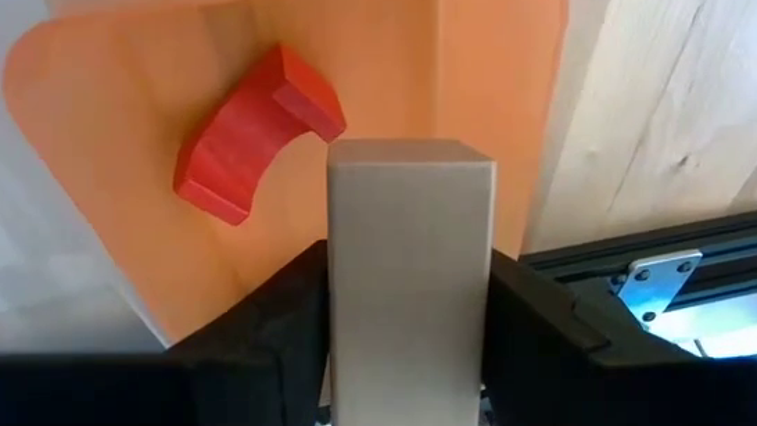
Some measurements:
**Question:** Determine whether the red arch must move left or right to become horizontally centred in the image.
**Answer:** Right.

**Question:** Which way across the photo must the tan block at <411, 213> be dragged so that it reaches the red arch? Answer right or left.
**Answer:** Left.

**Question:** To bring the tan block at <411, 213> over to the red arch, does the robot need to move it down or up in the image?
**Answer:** Up.

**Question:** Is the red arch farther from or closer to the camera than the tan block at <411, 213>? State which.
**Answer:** Farther.

